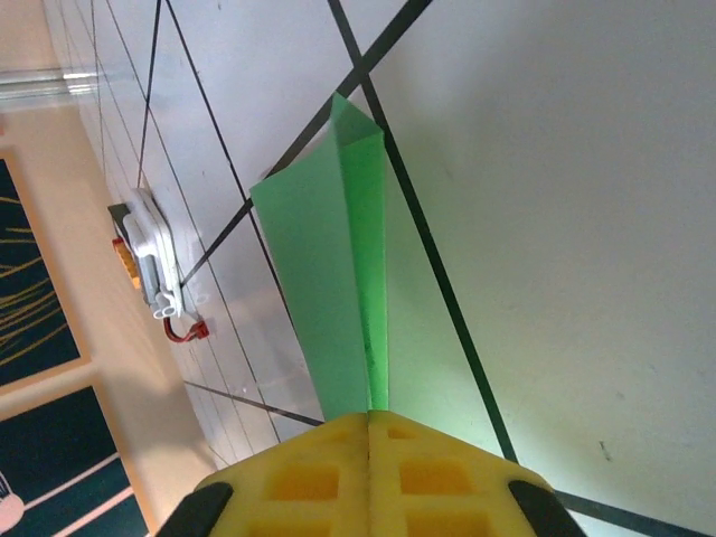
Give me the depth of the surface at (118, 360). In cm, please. 65.1
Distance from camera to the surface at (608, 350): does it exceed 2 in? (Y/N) Y
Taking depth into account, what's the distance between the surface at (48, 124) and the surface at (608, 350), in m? 0.815
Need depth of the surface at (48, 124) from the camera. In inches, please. 26.1
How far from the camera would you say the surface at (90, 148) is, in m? 0.681
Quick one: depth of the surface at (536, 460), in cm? 9.3
